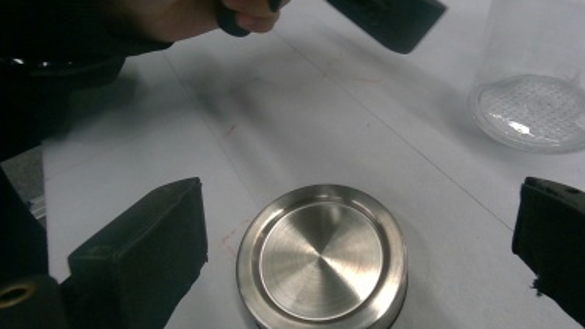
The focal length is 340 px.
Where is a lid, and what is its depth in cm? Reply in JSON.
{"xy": [323, 253], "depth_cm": 14.2}
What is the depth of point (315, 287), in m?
0.13
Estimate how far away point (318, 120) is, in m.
0.22
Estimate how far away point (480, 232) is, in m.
0.16
